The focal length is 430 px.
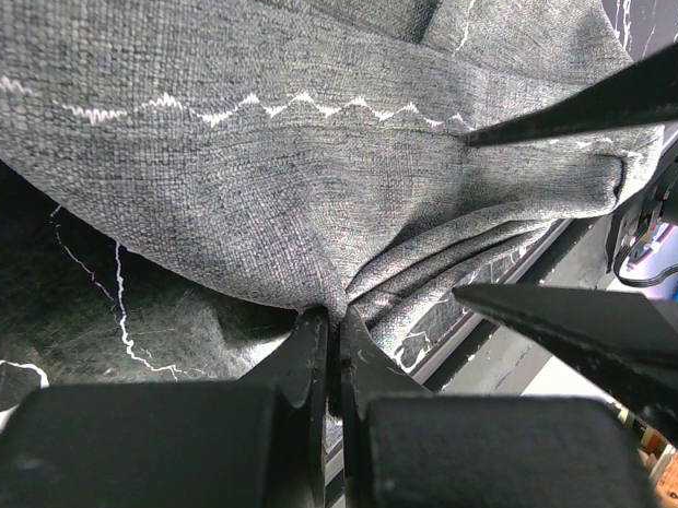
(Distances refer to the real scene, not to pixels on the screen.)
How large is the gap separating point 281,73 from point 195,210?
0.043 meters

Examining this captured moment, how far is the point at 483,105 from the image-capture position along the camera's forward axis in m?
0.170

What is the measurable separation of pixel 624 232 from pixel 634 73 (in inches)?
13.35

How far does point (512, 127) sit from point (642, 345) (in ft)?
0.232

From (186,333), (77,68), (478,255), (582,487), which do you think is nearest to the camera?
(582,487)

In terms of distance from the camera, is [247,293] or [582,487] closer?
[582,487]

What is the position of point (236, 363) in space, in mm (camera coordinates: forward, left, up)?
(154, 37, -40)

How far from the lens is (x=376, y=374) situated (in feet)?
0.286

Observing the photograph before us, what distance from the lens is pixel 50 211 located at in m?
0.099

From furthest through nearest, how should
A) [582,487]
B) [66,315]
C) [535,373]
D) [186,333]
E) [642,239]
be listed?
[642,239] → [535,373] → [186,333] → [66,315] → [582,487]

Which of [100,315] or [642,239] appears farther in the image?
[642,239]

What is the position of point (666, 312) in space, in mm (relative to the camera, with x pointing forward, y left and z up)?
(125, -98, -18)

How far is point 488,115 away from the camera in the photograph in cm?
17.4

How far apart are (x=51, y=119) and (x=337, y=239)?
0.078 meters

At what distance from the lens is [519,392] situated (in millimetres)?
369

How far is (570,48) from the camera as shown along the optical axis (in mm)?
203

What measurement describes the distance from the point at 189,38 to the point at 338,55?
0.046 meters

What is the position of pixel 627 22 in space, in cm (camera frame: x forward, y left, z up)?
(25.1, -17.2, 13.8)

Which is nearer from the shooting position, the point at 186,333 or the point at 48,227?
the point at 48,227

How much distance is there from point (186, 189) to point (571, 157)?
0.172 meters

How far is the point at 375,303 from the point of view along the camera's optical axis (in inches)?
6.06

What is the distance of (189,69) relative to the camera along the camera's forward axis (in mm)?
94

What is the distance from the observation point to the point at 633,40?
0.266 metres
